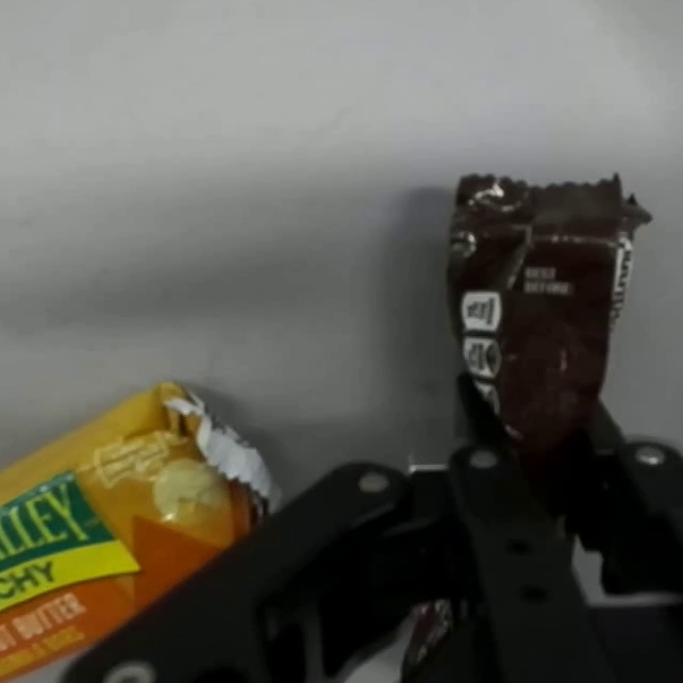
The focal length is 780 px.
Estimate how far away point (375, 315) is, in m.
0.165
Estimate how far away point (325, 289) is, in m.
0.163
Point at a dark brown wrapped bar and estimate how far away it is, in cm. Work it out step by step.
Position in the image: (546, 255)
Edge pixels: (549, 186), (549, 450)
Apparent size = 450 - 186 = 264 px
True size ≈ 4.7 cm
Distance from the camera = focal length × true size / apparent size = 780 × 4.7 / 264 = 13.9 cm
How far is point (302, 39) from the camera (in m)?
0.146
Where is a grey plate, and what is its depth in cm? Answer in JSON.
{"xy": [15, 182], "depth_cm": 15.5}
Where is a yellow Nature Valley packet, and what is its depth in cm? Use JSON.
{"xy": [4, 564], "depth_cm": 15.4}
